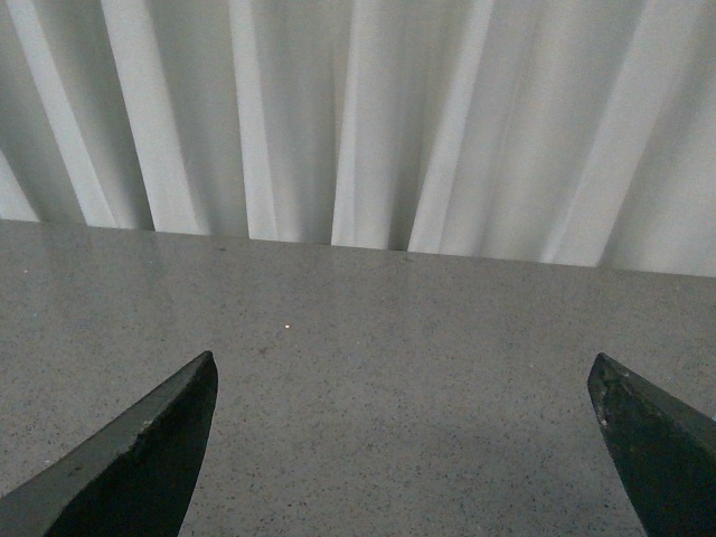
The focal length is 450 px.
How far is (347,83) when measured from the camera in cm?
54.1

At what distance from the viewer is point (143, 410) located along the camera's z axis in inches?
3.03

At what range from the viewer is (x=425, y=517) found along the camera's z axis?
33.5 cm

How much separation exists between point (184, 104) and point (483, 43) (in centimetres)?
38.6

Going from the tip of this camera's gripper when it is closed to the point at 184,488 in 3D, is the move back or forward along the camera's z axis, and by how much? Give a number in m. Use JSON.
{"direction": "back", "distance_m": 0.017}

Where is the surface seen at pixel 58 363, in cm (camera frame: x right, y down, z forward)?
(-31.1, 9.2, 46.1)

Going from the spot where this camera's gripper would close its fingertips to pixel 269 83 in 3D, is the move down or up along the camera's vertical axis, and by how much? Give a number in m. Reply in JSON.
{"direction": "up", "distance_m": 0.258}

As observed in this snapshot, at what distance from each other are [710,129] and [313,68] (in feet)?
1.64

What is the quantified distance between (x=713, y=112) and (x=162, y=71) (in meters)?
0.67

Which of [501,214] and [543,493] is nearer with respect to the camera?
[543,493]

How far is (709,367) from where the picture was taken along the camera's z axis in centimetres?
48.6

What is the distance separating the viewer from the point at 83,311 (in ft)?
1.76

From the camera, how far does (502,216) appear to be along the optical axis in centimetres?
65.5

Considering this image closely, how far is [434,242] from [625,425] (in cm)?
59.7

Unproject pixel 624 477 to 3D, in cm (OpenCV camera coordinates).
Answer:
(5.4, 4.1, 8.9)

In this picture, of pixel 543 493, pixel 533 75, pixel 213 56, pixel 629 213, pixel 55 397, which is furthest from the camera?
pixel 629 213

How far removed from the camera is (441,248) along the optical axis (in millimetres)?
685

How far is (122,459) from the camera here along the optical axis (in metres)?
0.07

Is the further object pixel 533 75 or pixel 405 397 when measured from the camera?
pixel 533 75

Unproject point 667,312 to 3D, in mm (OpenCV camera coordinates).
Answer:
(402, 49, 574)

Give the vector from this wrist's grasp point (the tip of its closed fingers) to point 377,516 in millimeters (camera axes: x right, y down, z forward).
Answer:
(6, 161, 233)

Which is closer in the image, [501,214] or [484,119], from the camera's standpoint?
[484,119]

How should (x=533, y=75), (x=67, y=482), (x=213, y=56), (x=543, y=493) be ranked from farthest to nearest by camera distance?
(x=213, y=56) > (x=533, y=75) > (x=543, y=493) > (x=67, y=482)

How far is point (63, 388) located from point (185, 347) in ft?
0.39

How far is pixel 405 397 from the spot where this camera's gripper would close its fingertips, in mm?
353

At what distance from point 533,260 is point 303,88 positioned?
41.9 cm

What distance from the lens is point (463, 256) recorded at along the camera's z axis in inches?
27.06
